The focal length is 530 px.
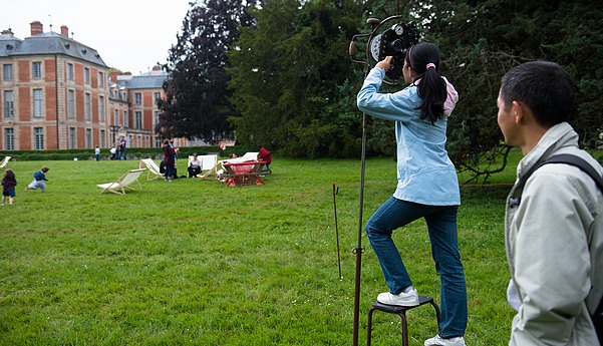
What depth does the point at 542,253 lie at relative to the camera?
157 centimetres

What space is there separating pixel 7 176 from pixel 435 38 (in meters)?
11.5

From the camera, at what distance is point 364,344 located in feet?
14.1

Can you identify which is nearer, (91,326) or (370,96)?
(370,96)

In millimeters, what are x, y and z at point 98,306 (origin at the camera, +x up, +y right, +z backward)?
(-1354, -2056, -5359)

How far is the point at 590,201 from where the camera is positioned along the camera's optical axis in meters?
1.59

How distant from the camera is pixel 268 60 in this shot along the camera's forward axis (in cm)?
3262

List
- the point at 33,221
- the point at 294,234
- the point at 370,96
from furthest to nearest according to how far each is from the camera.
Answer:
the point at 33,221 > the point at 294,234 > the point at 370,96

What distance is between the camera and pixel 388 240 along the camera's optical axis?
11.3 feet

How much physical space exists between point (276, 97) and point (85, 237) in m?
24.5

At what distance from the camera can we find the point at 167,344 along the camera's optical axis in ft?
14.4

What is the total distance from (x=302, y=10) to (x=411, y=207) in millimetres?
29881

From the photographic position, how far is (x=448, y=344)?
11.4 ft

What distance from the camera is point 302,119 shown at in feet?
100

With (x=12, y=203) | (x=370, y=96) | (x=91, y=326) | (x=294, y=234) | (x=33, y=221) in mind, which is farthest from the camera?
(x=12, y=203)

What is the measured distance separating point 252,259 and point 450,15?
788 cm

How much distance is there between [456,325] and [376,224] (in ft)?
2.79

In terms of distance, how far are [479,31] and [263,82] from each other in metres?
22.0

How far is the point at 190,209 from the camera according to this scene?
12414 mm

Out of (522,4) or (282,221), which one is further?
(522,4)

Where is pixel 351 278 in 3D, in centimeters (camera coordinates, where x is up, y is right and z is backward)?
(-123, 58, -616)

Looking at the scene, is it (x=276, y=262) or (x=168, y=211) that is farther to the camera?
(x=168, y=211)

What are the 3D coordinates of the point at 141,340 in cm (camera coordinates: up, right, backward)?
(-142, -135, -447)
